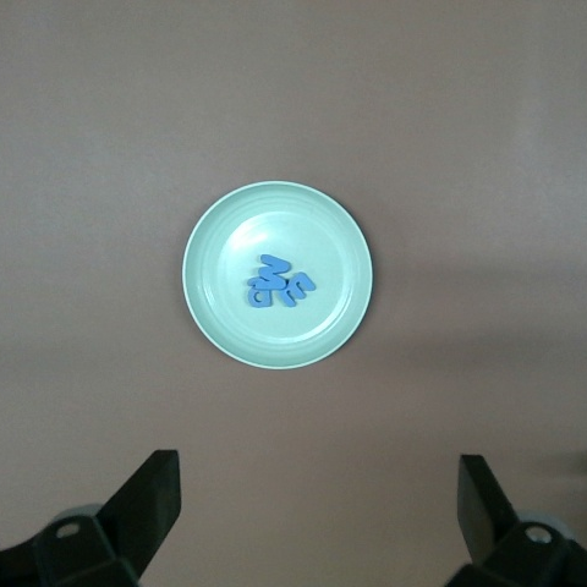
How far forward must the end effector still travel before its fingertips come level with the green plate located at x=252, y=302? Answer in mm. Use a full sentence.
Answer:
The gripper's remaining advance to be level with the green plate located at x=252, y=302 is 358 mm.
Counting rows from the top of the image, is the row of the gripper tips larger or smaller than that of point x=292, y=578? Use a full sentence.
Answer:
The row number is smaller for the gripper tips.
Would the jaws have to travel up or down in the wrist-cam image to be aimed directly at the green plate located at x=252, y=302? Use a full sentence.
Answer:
For pointing at the green plate located at x=252, y=302, the required shift in the wrist image is up.
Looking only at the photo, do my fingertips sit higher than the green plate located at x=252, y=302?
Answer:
No.
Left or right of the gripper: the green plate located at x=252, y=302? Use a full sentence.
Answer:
To grasp the green plate located at x=252, y=302, the jaws have to slide left.
